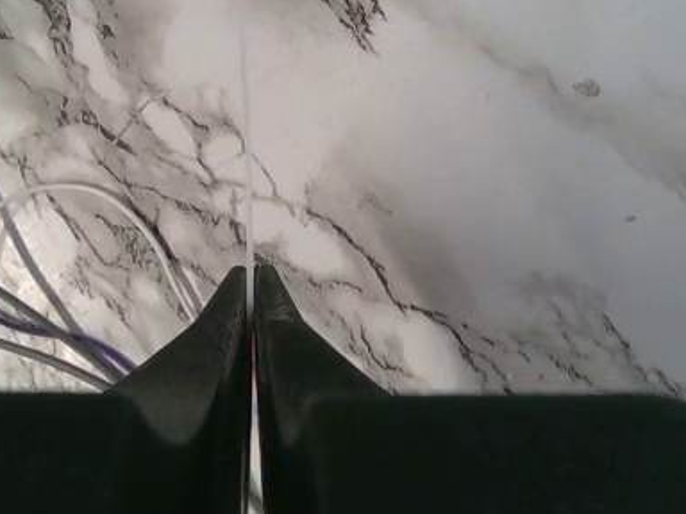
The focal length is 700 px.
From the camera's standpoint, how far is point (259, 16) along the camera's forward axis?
0.624 feet

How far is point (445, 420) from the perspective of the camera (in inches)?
1.35

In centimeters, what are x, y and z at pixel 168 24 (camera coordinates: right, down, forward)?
(-5.0, -6.7, 19.4)

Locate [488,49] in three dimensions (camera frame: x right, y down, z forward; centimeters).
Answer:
(3.7, -5.4, 18.2)

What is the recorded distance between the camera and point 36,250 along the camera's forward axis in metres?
0.204

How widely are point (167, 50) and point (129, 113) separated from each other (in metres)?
0.021

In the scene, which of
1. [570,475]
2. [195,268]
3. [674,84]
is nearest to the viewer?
[570,475]

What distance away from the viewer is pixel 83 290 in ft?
0.665

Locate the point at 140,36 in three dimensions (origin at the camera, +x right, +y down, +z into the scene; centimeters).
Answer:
(-5.9, -6.4, 19.6)

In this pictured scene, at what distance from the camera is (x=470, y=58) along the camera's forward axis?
0.599ft

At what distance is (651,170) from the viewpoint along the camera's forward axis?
178 mm

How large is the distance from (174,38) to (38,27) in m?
0.045

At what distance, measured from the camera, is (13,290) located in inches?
8.12

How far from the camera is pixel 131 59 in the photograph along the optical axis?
19.6 centimetres

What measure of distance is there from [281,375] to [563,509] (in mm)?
60

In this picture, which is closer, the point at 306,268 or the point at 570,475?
the point at 570,475

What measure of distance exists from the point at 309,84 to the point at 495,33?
0.164 feet

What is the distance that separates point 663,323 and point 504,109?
65mm

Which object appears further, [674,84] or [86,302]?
[86,302]

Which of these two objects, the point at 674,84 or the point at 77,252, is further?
the point at 77,252

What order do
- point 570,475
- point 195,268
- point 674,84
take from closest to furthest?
point 570,475
point 674,84
point 195,268

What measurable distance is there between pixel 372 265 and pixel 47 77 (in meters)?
0.112

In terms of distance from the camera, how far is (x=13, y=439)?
0.031 metres
